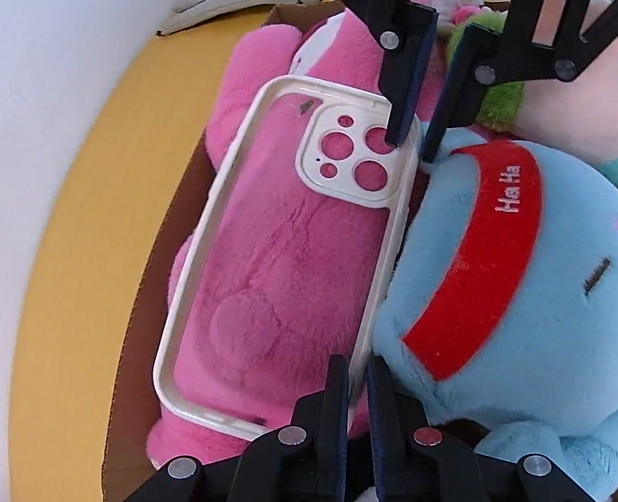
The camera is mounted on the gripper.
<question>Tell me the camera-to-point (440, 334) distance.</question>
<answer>roughly 4.0 in</answer>
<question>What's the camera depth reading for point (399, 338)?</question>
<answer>roughly 4.3 in</answer>
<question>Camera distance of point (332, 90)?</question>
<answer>roughly 5.9 in</answer>
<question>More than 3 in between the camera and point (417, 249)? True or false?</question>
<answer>true</answer>
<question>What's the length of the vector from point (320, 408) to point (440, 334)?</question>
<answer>roughly 1.7 in</answer>
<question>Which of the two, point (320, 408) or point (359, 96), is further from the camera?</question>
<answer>point (359, 96)</answer>
